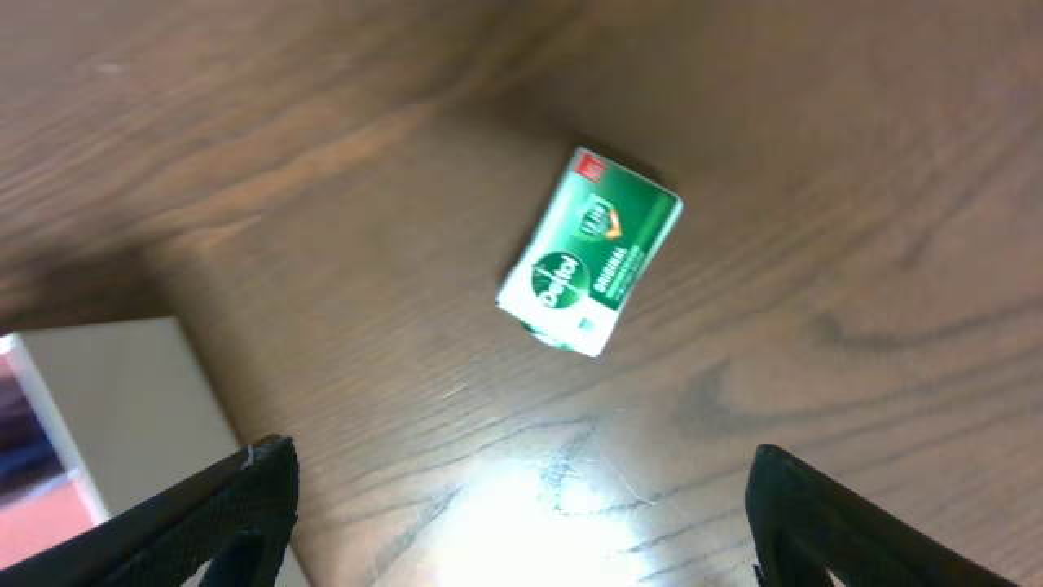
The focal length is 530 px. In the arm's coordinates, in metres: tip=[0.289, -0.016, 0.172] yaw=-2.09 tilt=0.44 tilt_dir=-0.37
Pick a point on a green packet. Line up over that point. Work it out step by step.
Green packet: at (610, 219)
Where the gripper would land: (543, 359)
Gap right in the picture ≈ 0.032 m
Gap up in the picture ≈ 0.070 m
Picture right, in the arm's axes = (cos(yaw), sin(yaw)) = (cos(-2.09), sin(-2.09)) = (-0.496, -0.868)
Picture up, in the arm's axes = (-sin(yaw), cos(yaw)) = (0.868, -0.496)
Move = gap right · picture right + gap up · picture up = 0.032 · (-0.496, -0.868) + 0.070 · (0.868, -0.496) = (0.045, -0.062) m
New position = tip + move = (0.289, -0.016) + (0.045, -0.062) = (0.334, -0.078) m
Distance to move = √(0.045² + (-0.062)²) = 0.077 m
Lined up before moving (within 0.02 m)? 0.077 ≥ 0.02, so no
